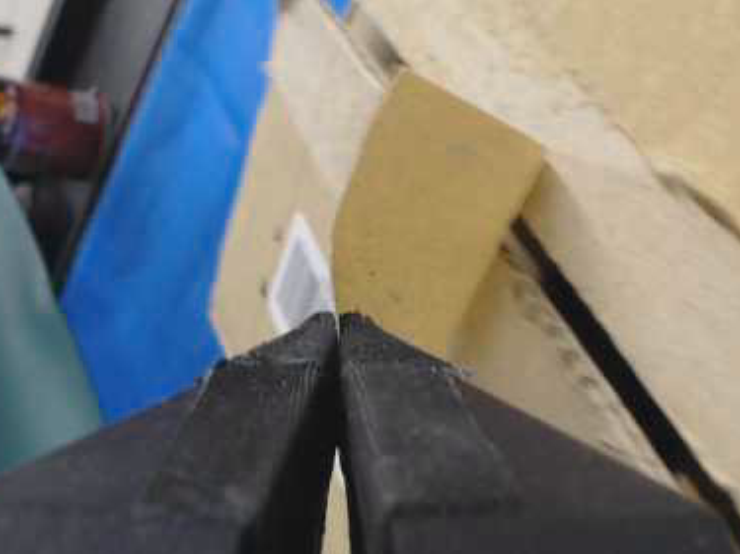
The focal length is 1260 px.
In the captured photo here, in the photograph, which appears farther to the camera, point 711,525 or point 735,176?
point 735,176

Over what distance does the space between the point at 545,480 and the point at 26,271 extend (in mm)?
655

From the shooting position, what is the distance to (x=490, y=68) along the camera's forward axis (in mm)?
226

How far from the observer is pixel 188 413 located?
0.105 meters

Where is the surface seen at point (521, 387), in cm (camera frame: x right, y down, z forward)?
(2.5, 1.8, 20.6)

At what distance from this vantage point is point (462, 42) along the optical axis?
0.233m

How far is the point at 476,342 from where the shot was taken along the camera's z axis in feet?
0.714

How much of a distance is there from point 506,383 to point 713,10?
67mm

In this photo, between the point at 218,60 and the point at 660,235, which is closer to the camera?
the point at 660,235

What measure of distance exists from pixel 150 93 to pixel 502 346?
0.449 meters

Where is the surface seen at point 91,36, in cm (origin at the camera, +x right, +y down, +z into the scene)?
(-16.2, -14.0, 72.8)

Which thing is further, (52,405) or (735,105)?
(52,405)

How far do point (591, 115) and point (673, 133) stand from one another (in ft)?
0.059

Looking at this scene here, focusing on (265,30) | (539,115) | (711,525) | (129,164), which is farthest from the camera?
(129,164)

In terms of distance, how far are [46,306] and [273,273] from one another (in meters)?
0.424

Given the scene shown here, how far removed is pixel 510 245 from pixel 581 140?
0.071ft

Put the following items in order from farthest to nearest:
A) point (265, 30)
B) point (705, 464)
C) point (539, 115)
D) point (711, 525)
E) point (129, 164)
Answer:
point (129, 164), point (265, 30), point (539, 115), point (705, 464), point (711, 525)

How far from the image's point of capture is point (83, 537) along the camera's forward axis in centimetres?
7.1

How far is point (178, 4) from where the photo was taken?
2.011 ft

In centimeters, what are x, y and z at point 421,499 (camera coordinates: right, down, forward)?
(0.3, 1.4, 7.9)

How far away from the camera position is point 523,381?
20.6 cm

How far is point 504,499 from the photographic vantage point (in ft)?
0.260

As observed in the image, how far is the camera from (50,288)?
27.65 inches
